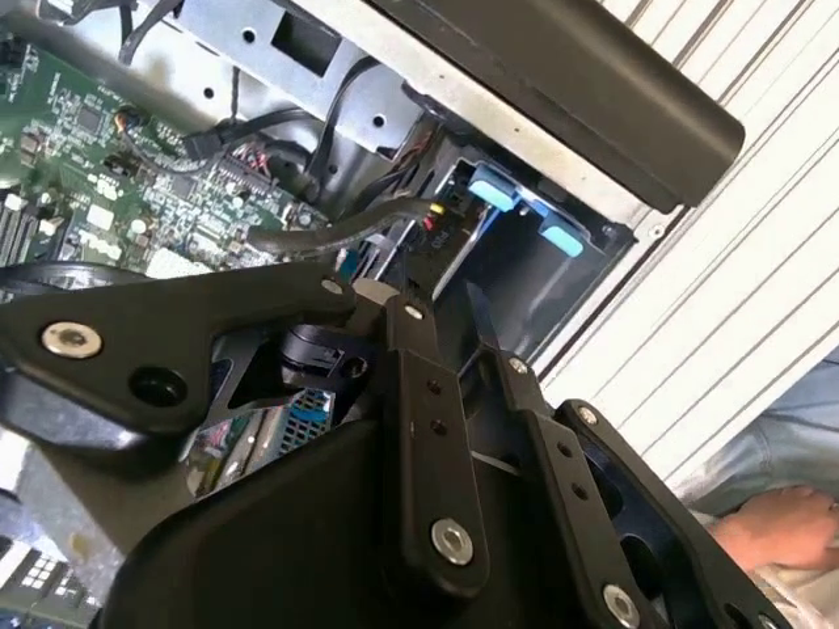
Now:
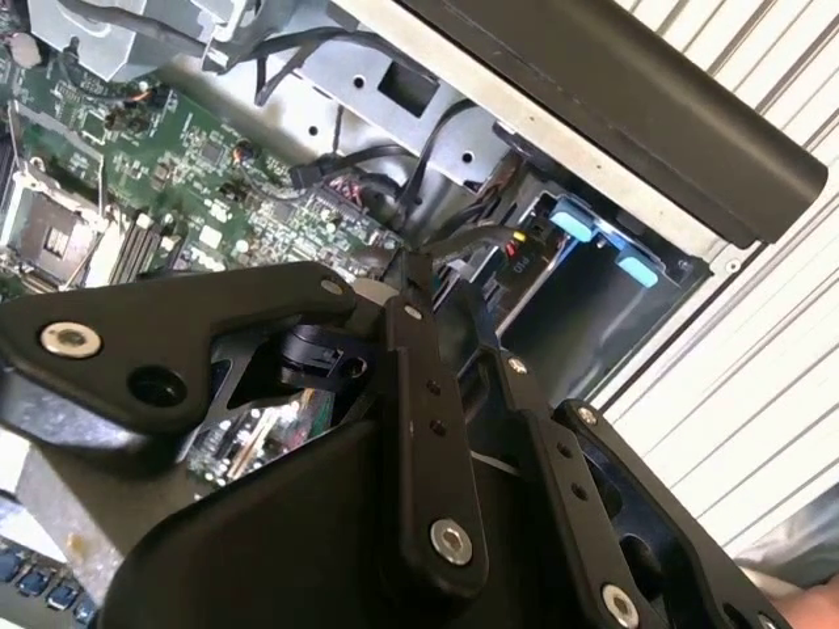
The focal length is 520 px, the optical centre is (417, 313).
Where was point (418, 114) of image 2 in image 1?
[321, 73]
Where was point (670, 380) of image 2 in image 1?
[597, 341]
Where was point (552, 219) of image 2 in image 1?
[471, 188]
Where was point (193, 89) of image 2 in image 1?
[55, 44]
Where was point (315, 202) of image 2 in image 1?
[218, 174]
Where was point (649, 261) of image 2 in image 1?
[573, 229]
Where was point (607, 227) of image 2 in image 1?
[529, 194]
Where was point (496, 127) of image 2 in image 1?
[405, 87]
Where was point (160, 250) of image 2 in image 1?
[39, 236]
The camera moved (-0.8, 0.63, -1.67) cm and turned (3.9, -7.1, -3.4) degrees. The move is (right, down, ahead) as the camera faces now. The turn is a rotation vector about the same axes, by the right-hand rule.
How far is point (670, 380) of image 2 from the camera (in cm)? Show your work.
Same point in image 1: (597, 341)
Lens distortion: small
Without the rotation = (597, 341) rotated by (-3.9, 7.1, 3.4) degrees = (671, 392)
Disparity in y = 392 - 380 = 12 px
Pixels from centre = 392 - 313 = 79 px
Depth = (focal length × move down - pixels from centre × move ahead) / disparity = (520 × 0.63 - 79 × (-1.67)) / 12 = (327.6 - (-131.93)) / 12 = 459.53 / 12 = 38.3 cm
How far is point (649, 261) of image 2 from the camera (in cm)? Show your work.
Same point in image 1: (573, 229)
Lens distortion: small
Without the rotation = (573, 229) rotated by (-3.9, 7.1, 3.4) degrees = (649, 274)
Disparity in y = 274 - 261 = 13 px
Pixels from centre = 274 - 313 = -39 px
Depth = (focal length × move down - pixels from centre × move ahead) / disparity = (520 × 0.63 - (-39) × (-1.67)) / 13 = (327.6 - 65.13) / 13 = 262.47 / 13 = 20.2 cm
